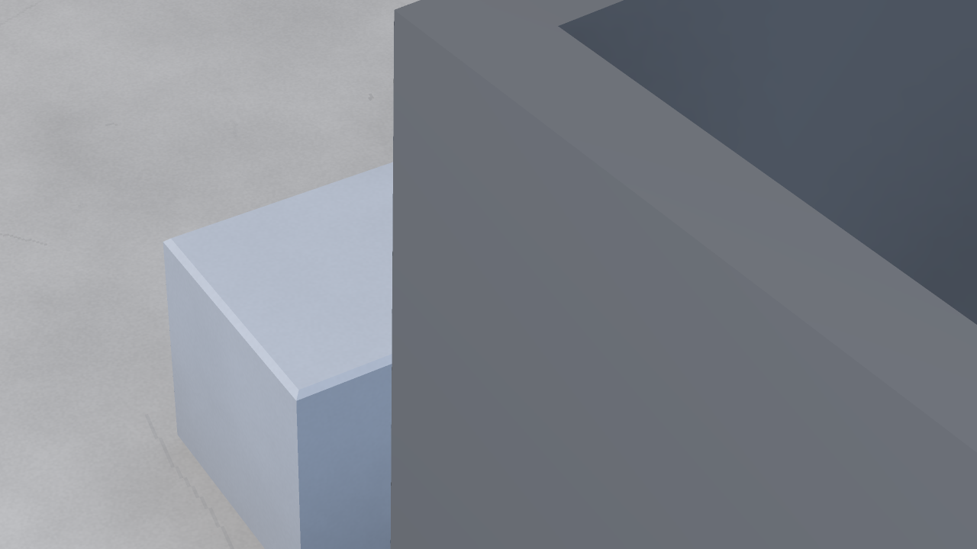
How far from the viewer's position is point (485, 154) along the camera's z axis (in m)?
0.25

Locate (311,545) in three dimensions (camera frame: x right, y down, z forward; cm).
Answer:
(-3.2, 4.9, 40.3)

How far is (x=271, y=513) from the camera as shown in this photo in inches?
16.12

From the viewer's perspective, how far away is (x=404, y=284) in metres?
0.28

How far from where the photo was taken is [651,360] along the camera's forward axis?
0.24 meters

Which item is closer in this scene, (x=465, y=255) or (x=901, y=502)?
(x=901, y=502)

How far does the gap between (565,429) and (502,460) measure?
17 millimetres

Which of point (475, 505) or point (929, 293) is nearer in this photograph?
point (929, 293)

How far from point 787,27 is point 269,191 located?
24.6cm

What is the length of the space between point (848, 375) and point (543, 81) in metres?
0.05

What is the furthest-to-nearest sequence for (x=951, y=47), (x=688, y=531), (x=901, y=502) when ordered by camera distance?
(x=951, y=47), (x=688, y=531), (x=901, y=502)

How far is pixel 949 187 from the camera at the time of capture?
0.32 metres

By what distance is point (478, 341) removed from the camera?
264 millimetres

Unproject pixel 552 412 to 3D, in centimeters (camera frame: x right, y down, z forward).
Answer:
(0.7, 1.6, 25.7)

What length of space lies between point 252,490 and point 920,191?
152 mm

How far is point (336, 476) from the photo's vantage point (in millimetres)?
396

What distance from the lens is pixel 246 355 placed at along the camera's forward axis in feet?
1.29

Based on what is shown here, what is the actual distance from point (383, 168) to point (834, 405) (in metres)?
0.23

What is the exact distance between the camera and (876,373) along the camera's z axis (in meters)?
0.21

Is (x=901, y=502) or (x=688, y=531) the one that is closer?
(x=901, y=502)

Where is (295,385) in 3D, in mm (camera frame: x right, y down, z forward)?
(-33, 19, 381)

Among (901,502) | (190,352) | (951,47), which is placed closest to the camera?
(901,502)
